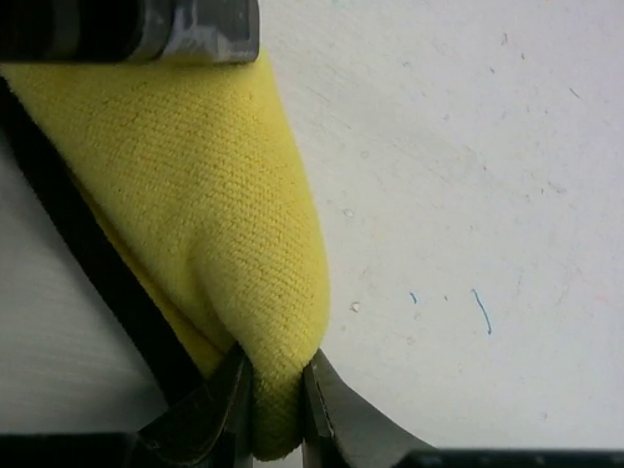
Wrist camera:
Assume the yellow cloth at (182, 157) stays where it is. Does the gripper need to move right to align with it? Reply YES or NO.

NO

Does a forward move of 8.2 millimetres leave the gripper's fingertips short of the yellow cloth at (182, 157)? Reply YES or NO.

YES

